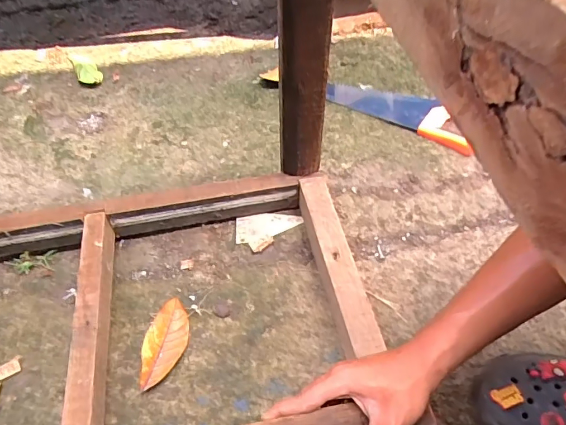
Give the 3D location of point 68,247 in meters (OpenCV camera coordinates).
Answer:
(-0.333, 0.055, 0.656)

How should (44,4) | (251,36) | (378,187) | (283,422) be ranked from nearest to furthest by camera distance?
(283,422) < (378,187) < (251,36) < (44,4)

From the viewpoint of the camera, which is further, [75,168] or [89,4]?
[89,4]

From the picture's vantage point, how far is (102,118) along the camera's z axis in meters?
0.854

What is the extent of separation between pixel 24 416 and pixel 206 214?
0.347 metres

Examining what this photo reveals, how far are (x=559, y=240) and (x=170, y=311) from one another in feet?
1.620

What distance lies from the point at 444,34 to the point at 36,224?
59.8 centimetres

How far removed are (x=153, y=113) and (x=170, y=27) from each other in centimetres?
30.4

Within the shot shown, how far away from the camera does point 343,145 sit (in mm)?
771

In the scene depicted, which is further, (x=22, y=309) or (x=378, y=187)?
(x=378, y=187)

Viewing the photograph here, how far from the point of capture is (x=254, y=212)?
67.9 cm

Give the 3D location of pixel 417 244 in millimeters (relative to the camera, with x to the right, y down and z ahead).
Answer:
(197, 48, 643)

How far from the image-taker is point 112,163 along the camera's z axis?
764 millimetres

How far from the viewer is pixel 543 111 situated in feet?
0.475

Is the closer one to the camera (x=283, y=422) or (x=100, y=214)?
(x=283, y=422)

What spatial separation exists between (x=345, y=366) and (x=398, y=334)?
175 millimetres

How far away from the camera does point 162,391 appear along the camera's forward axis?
511 millimetres

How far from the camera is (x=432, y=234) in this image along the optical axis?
25.75 inches

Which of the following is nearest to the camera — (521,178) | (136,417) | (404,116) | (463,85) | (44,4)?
(521,178)

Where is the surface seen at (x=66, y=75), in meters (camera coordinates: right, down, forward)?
(-0.468, -0.296, 0.929)

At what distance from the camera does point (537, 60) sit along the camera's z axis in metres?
0.144

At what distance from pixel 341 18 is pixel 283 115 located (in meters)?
0.493

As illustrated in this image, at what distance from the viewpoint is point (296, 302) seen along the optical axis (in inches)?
23.15
